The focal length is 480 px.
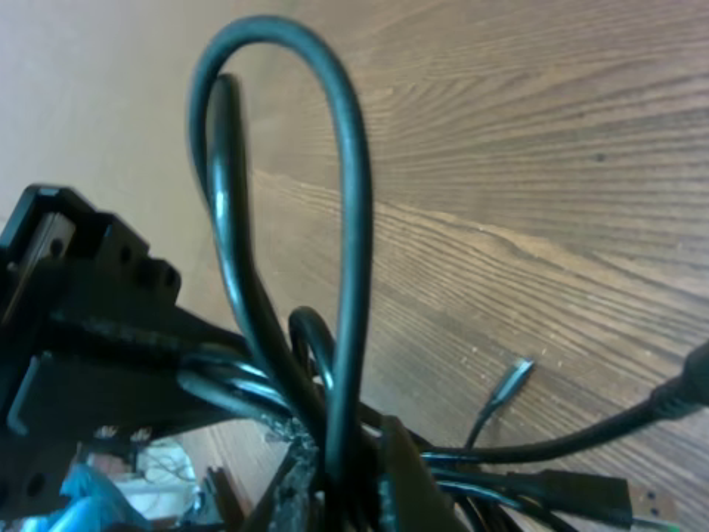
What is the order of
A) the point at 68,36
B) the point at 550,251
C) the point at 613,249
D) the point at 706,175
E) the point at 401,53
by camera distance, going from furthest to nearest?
the point at 68,36 → the point at 401,53 → the point at 550,251 → the point at 613,249 → the point at 706,175

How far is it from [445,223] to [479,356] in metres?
0.12

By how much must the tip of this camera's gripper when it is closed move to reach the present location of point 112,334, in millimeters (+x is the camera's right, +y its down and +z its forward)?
(-71, -15, 42)

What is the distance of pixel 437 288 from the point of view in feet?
1.21

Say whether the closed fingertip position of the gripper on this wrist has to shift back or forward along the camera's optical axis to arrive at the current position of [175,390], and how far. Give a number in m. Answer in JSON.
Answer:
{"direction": "forward", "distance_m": 0.046}

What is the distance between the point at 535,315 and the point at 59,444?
250 millimetres

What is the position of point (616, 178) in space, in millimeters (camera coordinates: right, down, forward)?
(153, -51, 273)

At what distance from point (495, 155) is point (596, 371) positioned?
0.18 meters

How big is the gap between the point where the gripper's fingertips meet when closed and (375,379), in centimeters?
31.2

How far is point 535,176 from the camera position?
0.32 meters

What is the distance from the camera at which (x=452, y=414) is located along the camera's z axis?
0.32m

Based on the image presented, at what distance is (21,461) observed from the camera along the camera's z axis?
0.13 meters

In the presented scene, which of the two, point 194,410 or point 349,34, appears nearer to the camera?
point 194,410

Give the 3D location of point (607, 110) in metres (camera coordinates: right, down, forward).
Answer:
(0.157, -0.096, 0.290)

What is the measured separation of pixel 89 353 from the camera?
0.14m

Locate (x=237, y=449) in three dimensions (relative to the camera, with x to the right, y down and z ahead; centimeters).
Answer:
(-13.9, 21.8, 57.4)

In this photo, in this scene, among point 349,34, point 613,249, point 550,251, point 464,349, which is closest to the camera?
point 613,249

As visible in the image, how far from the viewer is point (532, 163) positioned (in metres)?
0.33

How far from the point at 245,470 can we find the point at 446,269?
34.5 cm

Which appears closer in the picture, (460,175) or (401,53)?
(460,175)

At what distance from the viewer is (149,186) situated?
0.86 metres

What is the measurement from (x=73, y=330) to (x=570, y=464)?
0.24 m

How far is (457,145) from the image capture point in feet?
1.31

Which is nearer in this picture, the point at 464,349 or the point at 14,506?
the point at 14,506

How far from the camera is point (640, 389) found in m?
0.23

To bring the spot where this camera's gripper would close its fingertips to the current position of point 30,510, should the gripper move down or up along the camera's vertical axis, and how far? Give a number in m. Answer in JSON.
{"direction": "down", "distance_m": 0.033}

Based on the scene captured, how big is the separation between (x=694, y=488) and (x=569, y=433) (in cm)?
6.2
